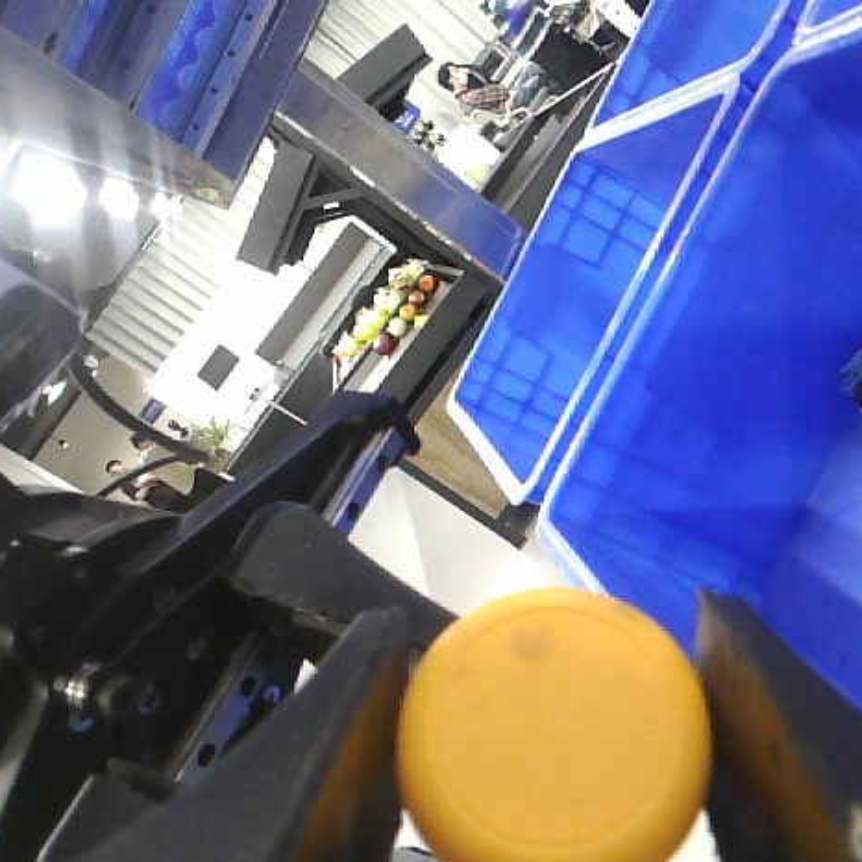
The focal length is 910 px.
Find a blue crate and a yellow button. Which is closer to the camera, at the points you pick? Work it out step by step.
Blue crate: pixel (633, 184), depth ≈ 93.9 cm
Yellow button: pixel (554, 753), depth ≈ 9.7 cm
Comparison: 9.7 < 93.9
Answer: yellow button
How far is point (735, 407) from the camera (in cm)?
57.0
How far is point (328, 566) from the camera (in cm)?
17.9
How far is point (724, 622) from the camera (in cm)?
10.4
